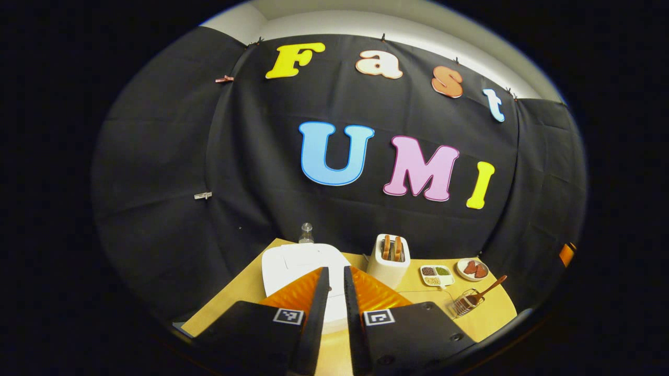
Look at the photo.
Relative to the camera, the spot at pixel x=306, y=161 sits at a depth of 28.8 inches.
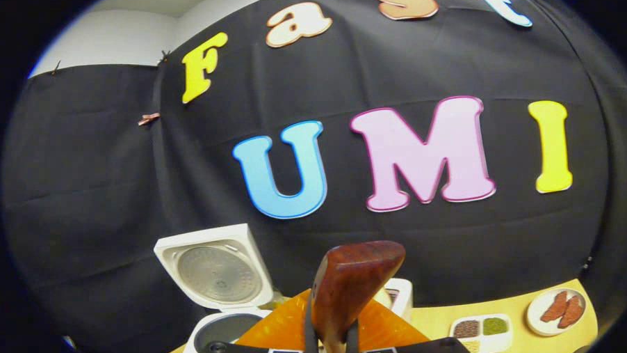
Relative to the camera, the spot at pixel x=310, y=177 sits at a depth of 25.3 inches.
